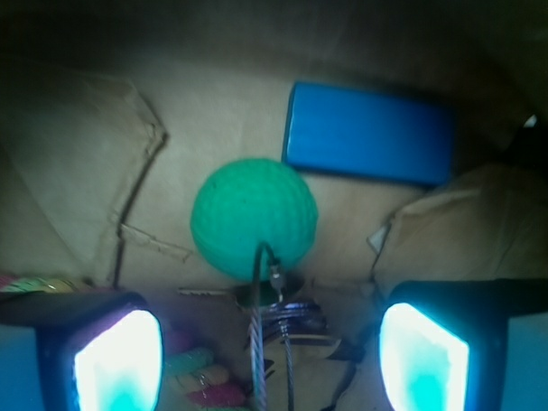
Please compare the spot at x=68, y=214 and the green ball at x=253, y=216 and say which is nearer to the camera. -> The green ball at x=253, y=216.
How far back from the lens is the spot at x=329, y=251? -> About 12.1 cm.
I want the one farther from the camera, the spot at x=544, y=74 or the spot at x=92, y=77. -> The spot at x=92, y=77.
Checking: how far is the blue block at x=368, y=133 from my camera right now? -> About 10.6 cm.
Find the depth of the silver keys at x=287, y=315. -> About 9.0 cm.
Judge whether the spot at x=293, y=116 lies more than 4 cm away from the camera. (yes/no) -> Yes.
